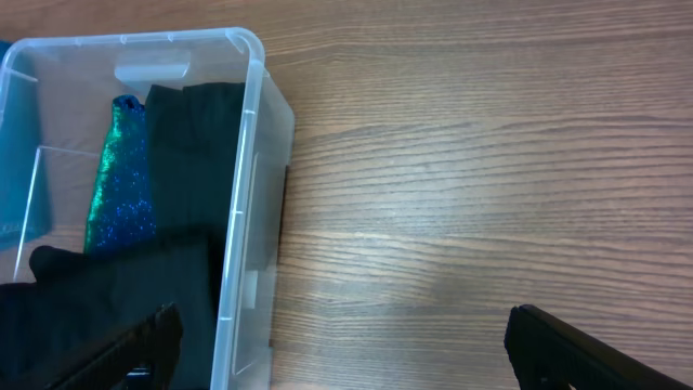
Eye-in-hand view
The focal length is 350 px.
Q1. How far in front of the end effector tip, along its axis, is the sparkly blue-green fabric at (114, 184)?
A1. 30.3 cm

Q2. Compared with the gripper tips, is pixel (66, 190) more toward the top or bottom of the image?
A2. top

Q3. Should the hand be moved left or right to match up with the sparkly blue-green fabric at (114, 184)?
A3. left

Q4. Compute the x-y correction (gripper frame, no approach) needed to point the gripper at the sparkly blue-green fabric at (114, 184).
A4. left 27.1 cm, down 9.0 cm

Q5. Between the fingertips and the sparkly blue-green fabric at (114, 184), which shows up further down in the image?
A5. the fingertips

